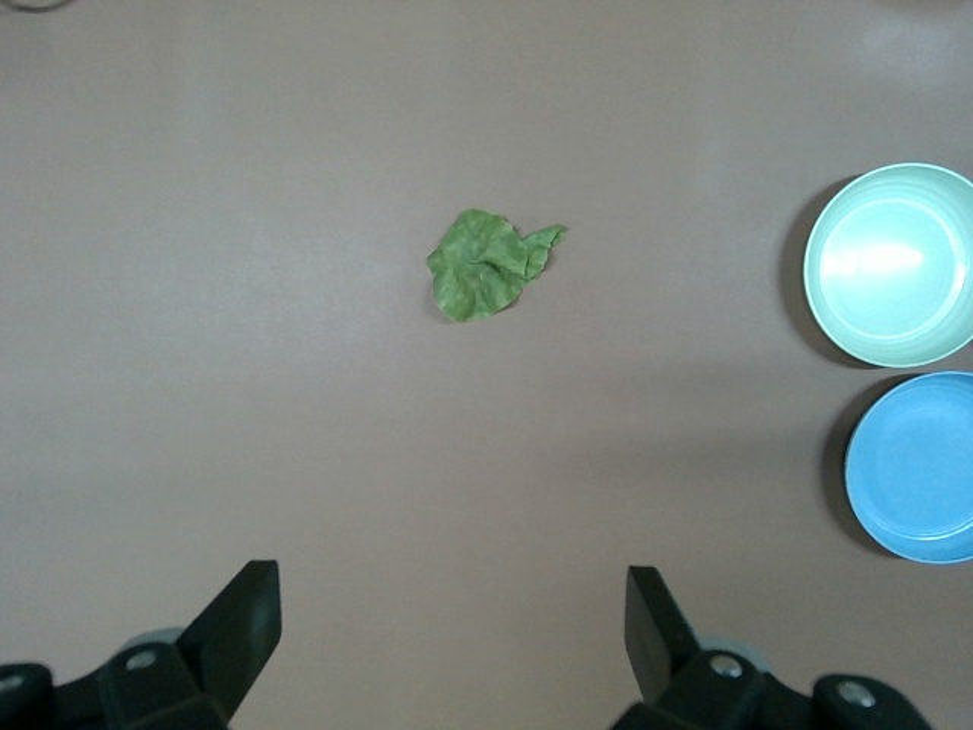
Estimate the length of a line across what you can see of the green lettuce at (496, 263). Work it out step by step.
Actual span ≈ 9.2 cm
Edge pixels: (450, 229), (524, 285)
Span in pixels = √((524 - 450)² + (285 - 229)²) = 93 px
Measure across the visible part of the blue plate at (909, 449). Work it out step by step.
Actual span ≈ 18.1 cm
Edge pixels: (909, 380), (909, 558)
Span in pixels = 558 - 380 = 178 px
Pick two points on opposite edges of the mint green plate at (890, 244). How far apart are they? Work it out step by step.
Actual span ≈ 19.4 cm
Edge pixels: (888, 166), (888, 365)
Span in pixels = 365 - 166 = 199 px
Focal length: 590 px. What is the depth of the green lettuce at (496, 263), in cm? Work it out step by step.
Distance = focal length · actual span / span in pixels = 590 · 9.2 / 93 = 58.4 cm
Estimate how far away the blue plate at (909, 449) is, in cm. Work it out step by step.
Distance = focal length · actual span / span in pixels = 590 · 18.1 / 178 = 60.0 cm
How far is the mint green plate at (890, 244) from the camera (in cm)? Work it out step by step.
Distance = focal length · actual span / span in pixels = 590 · 19.4 / 199 = 57.5 cm
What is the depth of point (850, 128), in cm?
58.4
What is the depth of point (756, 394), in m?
0.604
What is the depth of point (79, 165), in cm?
59.3
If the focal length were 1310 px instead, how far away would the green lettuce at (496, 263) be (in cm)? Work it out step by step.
Distance = focal length · actual span / span in pixels = 1310 · 9.2 / 93 = 129.6 cm
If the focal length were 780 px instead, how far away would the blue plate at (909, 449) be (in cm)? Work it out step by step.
Distance = focal length · actual span / span in pixels = 780 · 18.1 / 178 = 79.3 cm
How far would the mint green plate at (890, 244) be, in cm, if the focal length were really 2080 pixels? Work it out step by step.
Distance = focal length · actual span / span in pixels = 2080 · 19.4 / 199 = 202.8 cm
